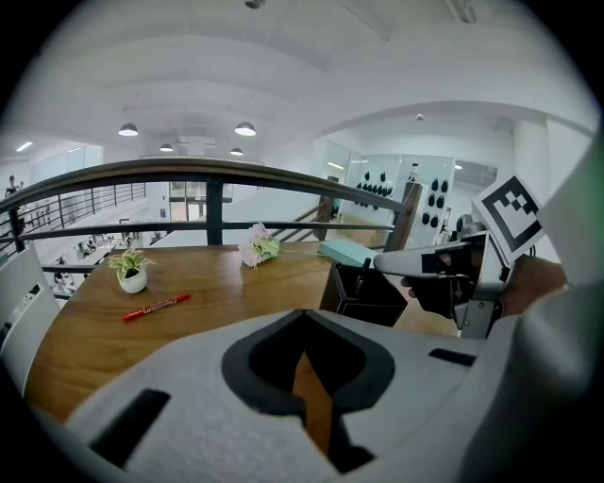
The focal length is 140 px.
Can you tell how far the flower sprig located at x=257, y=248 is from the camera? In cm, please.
36.1 cm or so.
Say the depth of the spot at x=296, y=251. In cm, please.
Roughly 51.3 cm.
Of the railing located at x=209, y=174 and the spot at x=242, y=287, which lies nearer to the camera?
The spot at x=242, y=287 is closest.
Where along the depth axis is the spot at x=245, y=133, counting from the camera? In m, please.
Roughly 2.987 m from the viewpoint.
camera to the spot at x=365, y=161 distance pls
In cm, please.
Roughly 358.8 cm.
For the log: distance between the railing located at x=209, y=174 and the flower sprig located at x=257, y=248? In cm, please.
I get 31.7 cm.
